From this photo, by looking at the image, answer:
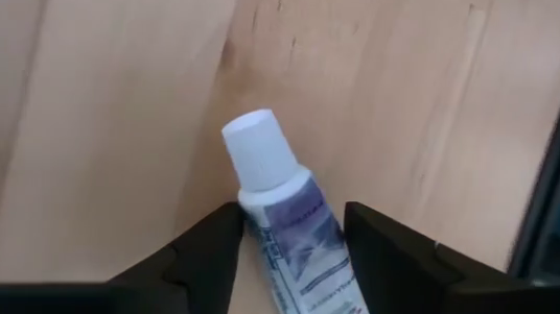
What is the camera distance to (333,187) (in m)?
0.111

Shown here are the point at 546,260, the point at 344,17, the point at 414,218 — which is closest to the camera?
the point at 344,17

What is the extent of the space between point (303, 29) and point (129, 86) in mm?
52

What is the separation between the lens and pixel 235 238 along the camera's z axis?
0.097 meters

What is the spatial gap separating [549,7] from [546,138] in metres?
0.049

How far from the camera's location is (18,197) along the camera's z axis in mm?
82

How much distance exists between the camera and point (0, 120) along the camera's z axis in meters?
0.078

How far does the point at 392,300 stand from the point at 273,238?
3.1cm

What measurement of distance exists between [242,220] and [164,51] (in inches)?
2.10

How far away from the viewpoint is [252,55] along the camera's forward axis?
0.096 m

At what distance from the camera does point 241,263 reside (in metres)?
0.101

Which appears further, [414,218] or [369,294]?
[414,218]

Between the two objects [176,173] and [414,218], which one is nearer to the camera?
[176,173]

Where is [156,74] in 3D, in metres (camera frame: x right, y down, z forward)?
(-0.033, -0.022, 0.089)

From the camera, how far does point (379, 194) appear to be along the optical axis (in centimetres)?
11.8

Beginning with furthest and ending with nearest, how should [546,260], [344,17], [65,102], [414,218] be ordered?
[546,260], [414,218], [344,17], [65,102]

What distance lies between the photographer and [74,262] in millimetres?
89

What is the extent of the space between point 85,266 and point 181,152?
0.135 feet

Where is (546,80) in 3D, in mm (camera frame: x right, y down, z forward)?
(102, -29, 134)

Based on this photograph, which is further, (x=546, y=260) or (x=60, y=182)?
(x=546, y=260)

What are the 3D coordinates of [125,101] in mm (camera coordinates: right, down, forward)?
(-41, -15, 87)

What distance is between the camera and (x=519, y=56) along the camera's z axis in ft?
0.419

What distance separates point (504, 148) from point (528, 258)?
52mm
